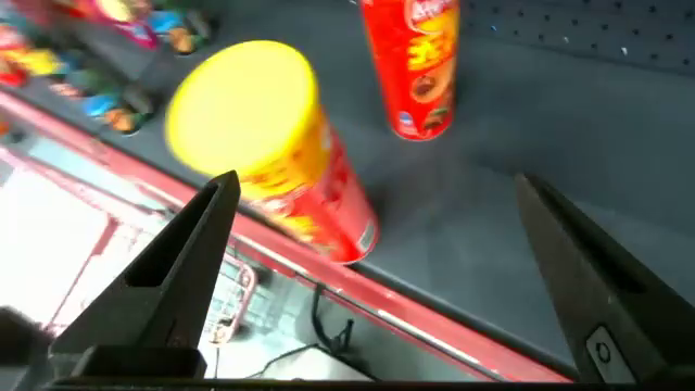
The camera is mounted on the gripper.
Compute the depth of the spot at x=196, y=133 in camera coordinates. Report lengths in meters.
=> 0.152 m
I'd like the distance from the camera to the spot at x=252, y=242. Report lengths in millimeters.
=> 388 mm
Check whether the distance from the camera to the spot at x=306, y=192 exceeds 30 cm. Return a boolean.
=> False
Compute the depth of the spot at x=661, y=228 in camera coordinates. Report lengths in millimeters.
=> 289 mm
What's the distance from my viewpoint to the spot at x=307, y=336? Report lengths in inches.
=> 47.1 in
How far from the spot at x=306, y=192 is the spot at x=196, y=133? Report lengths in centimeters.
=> 5.9 cm
